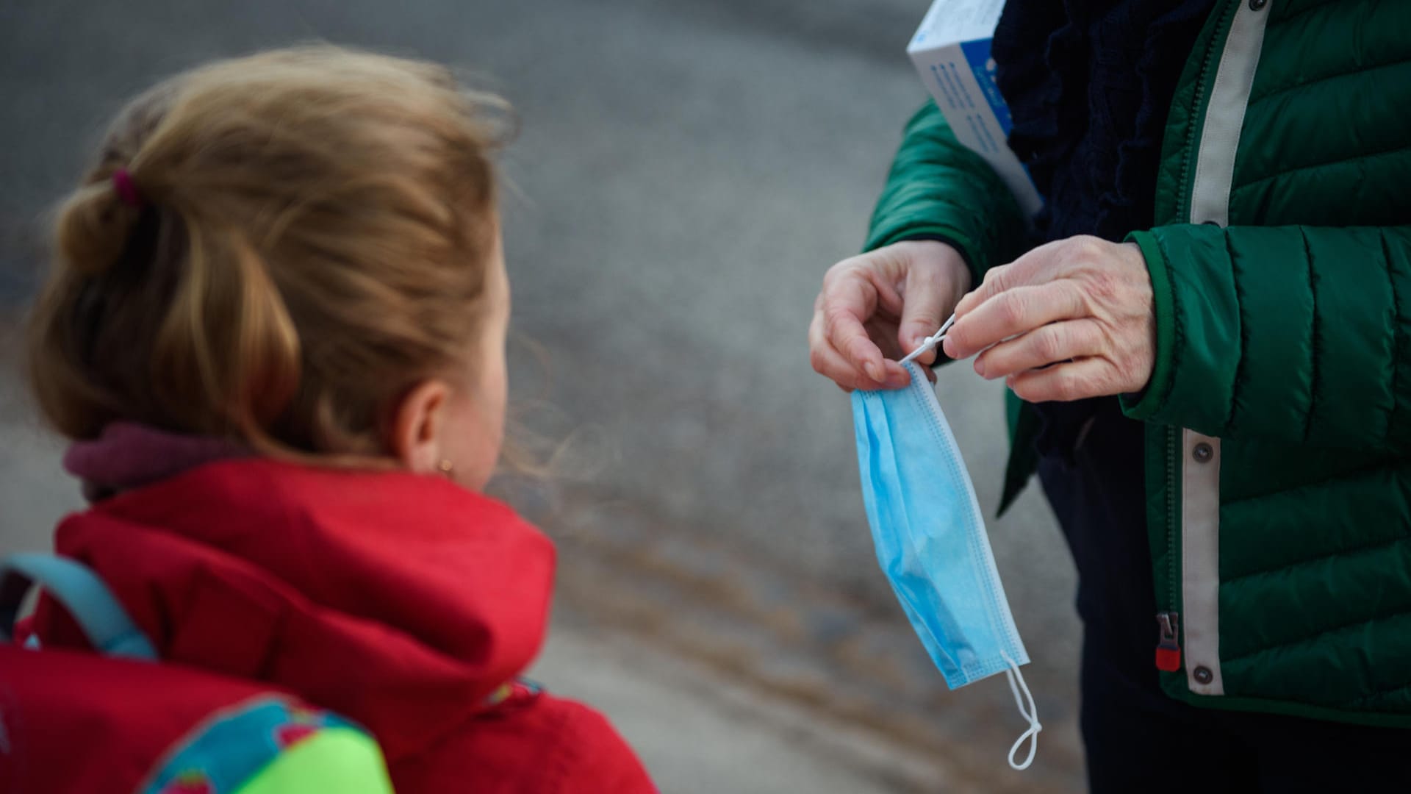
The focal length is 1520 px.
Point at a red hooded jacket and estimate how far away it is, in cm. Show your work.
Position in the image: (356, 614)
Edge pixels: (98, 505), (652, 789)
Size in pixels = sqrt((652 - 98)^2 + (789 - 505)^2) = 623 px
Real size ≈ 25.9 cm
Distance from the camera = focal length * real size / size in pixels = 1520 * 25.9 / 623 = 63.2 cm
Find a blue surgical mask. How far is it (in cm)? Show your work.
Position in the image: (937, 541)
Edge pixels: (882, 393), (1022, 766)
Size in pixels = sqrt((1022 - 882)^2 + (766 - 393)^2) = 398 px
Real size ≈ 22.7 cm
Distance from the camera = focal length * real size / size in pixels = 1520 * 22.7 / 398 = 86.7 cm
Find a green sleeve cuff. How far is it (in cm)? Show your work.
Position in the image: (1163, 331)
Edge pixels: (1150, 417), (1154, 234)
Size in pixels = sqrt((1154 - 1150)^2 + (417 - 234)^2) = 183 px
Real size ≈ 8.9 cm
Distance from the camera = focal length * real size / size in pixels = 1520 * 8.9 / 183 = 73.9 cm
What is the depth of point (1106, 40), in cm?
81.6
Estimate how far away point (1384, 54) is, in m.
0.732
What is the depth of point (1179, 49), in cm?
79.4
